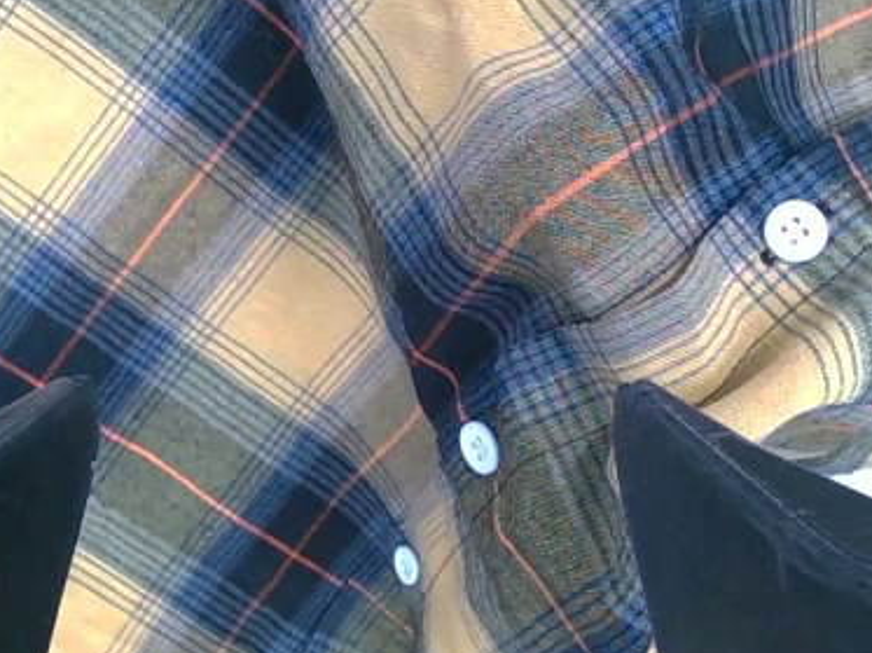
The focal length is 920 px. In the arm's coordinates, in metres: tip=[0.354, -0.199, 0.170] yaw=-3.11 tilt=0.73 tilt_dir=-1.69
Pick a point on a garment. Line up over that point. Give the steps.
Garment: pixel (347, 87)
Spot straight below the gripper: (312, 278)
Error right in the image ≈ 0.006 m
Error up in the image ≈ 0.054 m
Image right, in the arm's axes = (cos(yaw), sin(yaw)) = (cos(-3.11), sin(-3.11)) = (-1.000, -0.032)
Image up, in the arm's axes = (-sin(yaw), cos(yaw)) = (0.032, -1.000)
Move = error right * image right + error up * image up = 0.006 * (-1.000, -0.032) + 0.054 * (0.032, -1.000) = (-0.004, -0.054) m
New position = tip + move = (0.354, -0.199) + (-0.004, -0.054) = (0.350, -0.253) m
Distance to move = sqrt((-0.004)^2 + (-0.054)^2) = 0.054 m
Lined up before the move (within 0.02 m)? 0.054 >= 0.02, so no
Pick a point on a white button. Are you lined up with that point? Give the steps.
White button: pixel (798, 225)
Spot straight below the gripper: (312, 278)
Error right in the image ≈ 0.094 m
Error up in the image ≈ 0.024 m
Image right, in the arm's axes = (cos(yaw), sin(yaw)) = (cos(-3.11), sin(-3.11)) = (-1.000, -0.032)
Image up, in the arm's axes = (-sin(yaw), cos(yaw)) = (0.032, -1.000)
Move = error right * image right + error up * image up = 0.094 * (-1.000, -0.032) + 0.024 * (0.032, -1.000) = (-0.093, -0.027) m
New position = tip + move = (0.354, -0.199) + (-0.093, -0.027) = (0.261, -0.226) m
Distance to move = sqrt((-0.093)^2 + (-0.027)^2) = 0.097 m
Lined up (within 0.02 m)? 0.097 >= 0.02, so no
